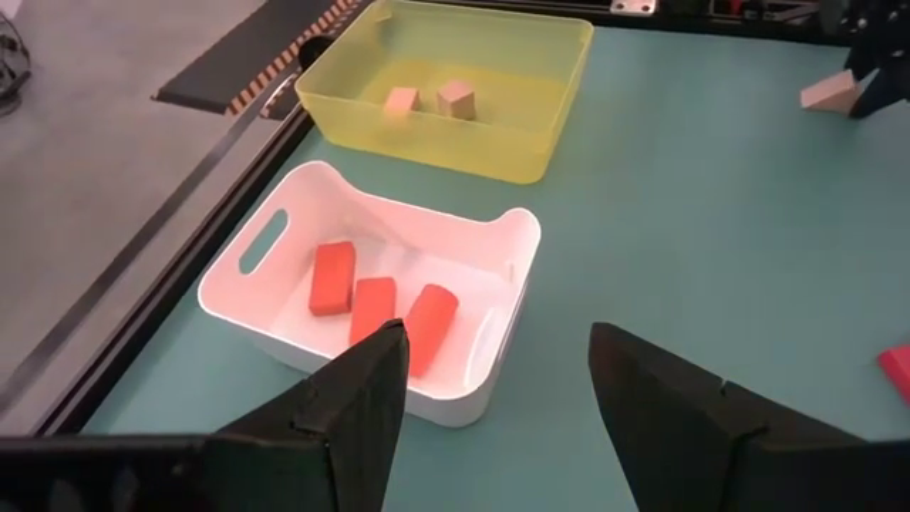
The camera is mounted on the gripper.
(1) check: width of the red block at (336, 258) < 2 centimetres?
(A) Yes (B) No
Solution: B
